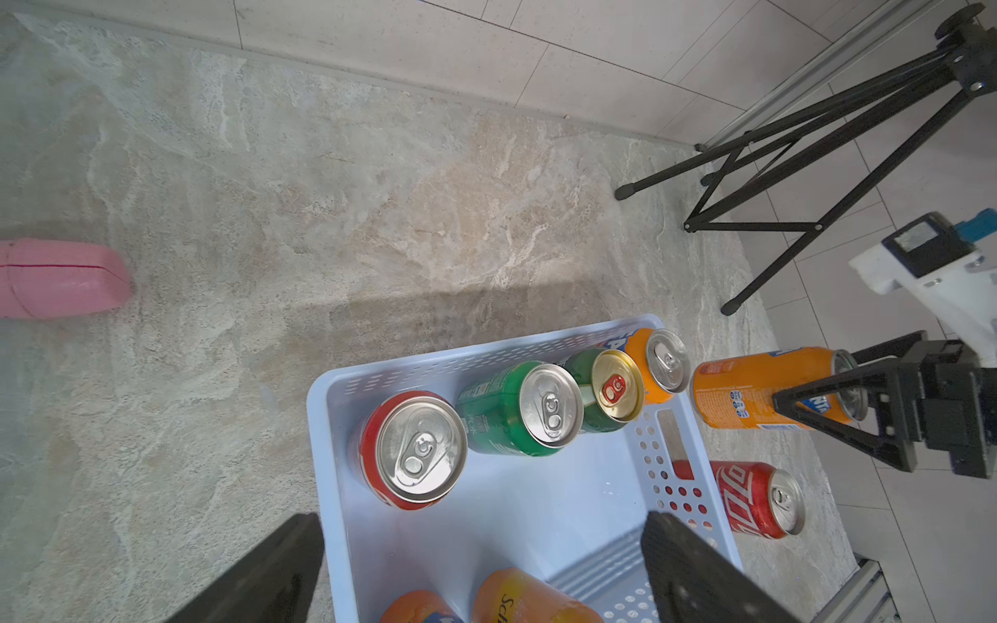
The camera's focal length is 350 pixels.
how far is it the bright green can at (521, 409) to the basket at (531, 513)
Best guess: 154 mm.
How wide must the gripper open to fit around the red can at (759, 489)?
72 mm wide.
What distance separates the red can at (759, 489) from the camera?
Around 316 mm.
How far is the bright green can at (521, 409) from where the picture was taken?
226 mm.
